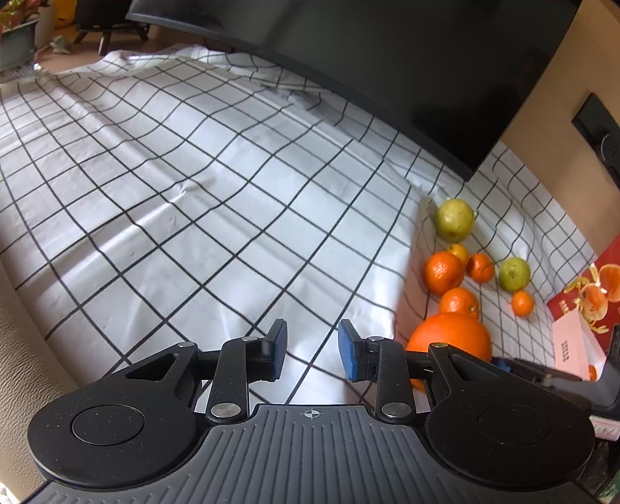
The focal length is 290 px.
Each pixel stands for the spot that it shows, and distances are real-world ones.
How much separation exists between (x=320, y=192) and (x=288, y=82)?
263 mm

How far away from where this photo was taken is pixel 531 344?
0.35 m

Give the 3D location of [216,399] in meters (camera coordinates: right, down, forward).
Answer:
(-0.024, 0.036, 0.064)

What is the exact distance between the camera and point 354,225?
0.911 ft

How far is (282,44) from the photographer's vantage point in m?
0.34

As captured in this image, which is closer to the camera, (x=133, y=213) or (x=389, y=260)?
(x=133, y=213)

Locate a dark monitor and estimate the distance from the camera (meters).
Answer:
[388,58], 0.307 meters

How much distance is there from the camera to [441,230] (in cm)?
38.3

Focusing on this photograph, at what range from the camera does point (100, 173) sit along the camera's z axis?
21.4 cm

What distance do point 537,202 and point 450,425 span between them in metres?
0.57

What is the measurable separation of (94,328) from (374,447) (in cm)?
17.3

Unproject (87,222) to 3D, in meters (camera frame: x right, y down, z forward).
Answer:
(-0.177, -0.027, 0.180)

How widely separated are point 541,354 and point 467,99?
0.41 meters

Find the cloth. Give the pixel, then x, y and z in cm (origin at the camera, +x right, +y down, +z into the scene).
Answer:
(194, 194), at (-10.6, -5.7, 24.7)

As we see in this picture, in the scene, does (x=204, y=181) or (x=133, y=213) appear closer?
(x=133, y=213)

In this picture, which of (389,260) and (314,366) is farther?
(389,260)

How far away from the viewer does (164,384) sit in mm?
66

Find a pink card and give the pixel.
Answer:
[574, 345]

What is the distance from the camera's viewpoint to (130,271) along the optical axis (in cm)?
17.6

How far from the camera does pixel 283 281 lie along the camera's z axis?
0.740 ft
